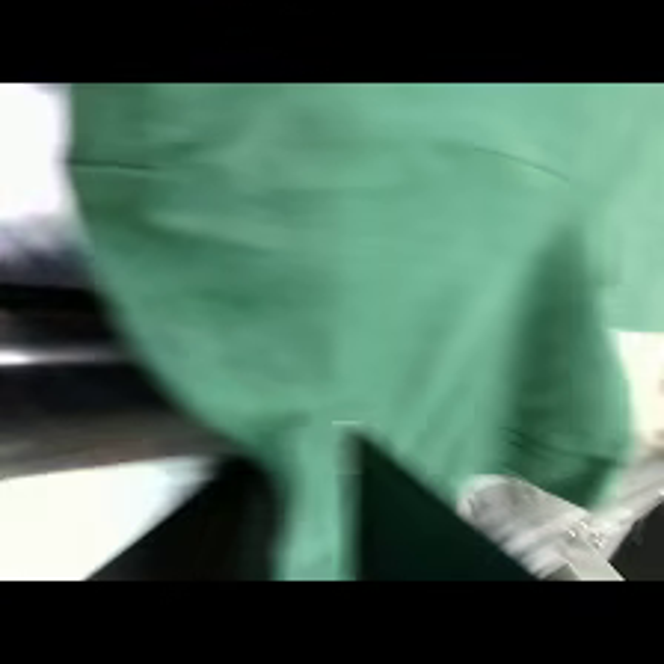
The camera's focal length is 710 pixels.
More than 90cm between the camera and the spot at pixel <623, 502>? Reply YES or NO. NO
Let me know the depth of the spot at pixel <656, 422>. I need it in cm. 48.0cm
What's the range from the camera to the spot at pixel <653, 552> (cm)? 52.6cm
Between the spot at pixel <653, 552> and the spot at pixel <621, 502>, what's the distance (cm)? 6.2cm
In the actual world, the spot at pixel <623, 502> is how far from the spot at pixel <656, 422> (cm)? 6.4cm
